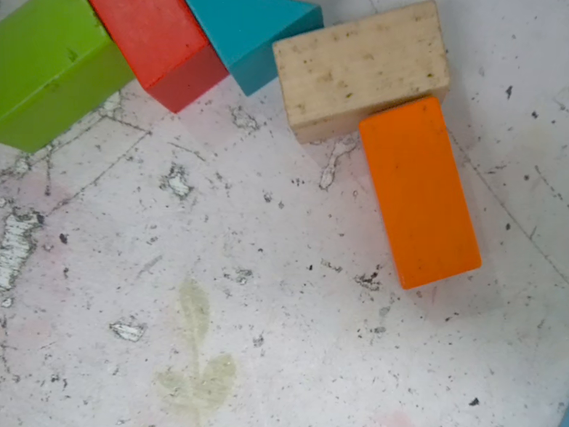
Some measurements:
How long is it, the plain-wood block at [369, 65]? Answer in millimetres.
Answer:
I'd guess 59 mm.
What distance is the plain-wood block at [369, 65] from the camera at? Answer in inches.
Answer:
It's roughly 6.9 in from the lens.
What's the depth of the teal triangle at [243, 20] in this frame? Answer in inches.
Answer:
It's 6.9 in away.
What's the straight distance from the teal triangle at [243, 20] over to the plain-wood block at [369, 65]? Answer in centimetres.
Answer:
Somewhere around 4.8 cm.
